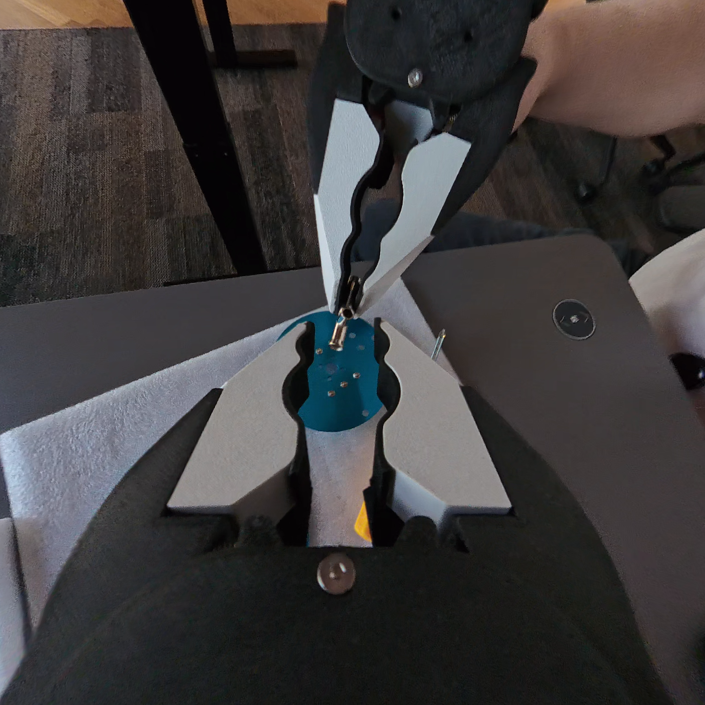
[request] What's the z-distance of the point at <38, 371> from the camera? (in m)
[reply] Approximately 0.203 m
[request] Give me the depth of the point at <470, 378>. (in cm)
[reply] Approximately 23.0 cm
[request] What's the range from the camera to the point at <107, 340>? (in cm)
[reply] Approximately 21.3 cm
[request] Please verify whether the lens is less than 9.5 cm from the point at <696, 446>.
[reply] Nope
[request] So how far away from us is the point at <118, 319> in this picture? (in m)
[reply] Approximately 0.218 m
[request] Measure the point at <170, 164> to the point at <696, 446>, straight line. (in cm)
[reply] Approximately 145.7 cm
